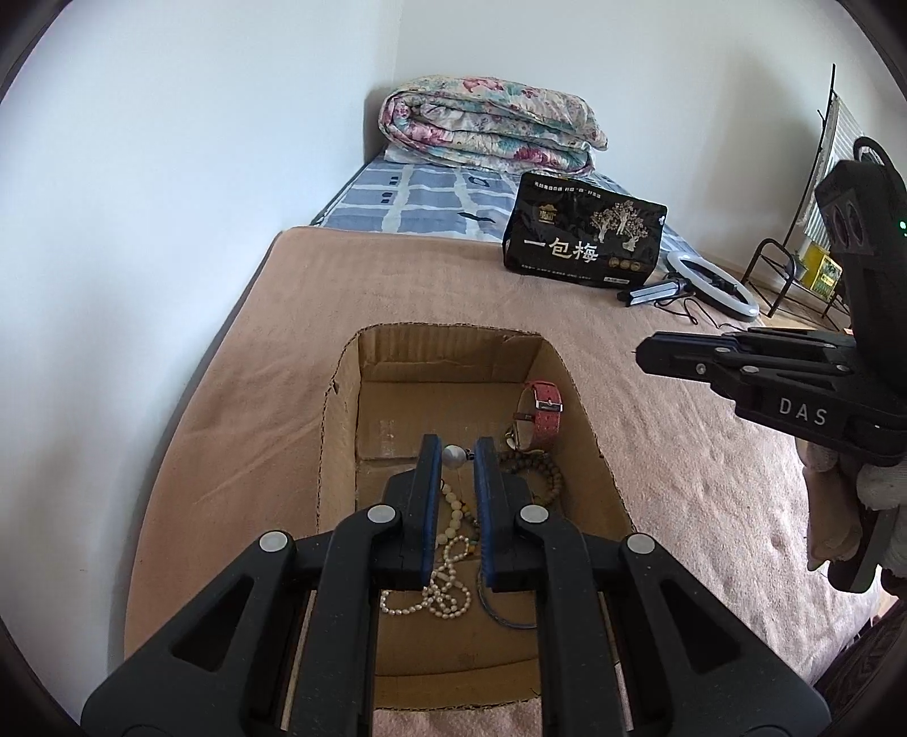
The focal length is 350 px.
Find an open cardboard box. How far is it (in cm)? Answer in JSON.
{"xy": [340, 431], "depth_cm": 23.0}
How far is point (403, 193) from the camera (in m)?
0.752
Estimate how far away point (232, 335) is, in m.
0.324
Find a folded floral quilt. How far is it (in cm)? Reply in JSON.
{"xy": [488, 122], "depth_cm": 89.9}
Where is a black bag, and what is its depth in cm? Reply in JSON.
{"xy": [584, 236], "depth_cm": 45.2}
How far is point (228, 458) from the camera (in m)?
0.228
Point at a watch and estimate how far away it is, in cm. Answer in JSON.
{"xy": [539, 417], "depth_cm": 23.3}
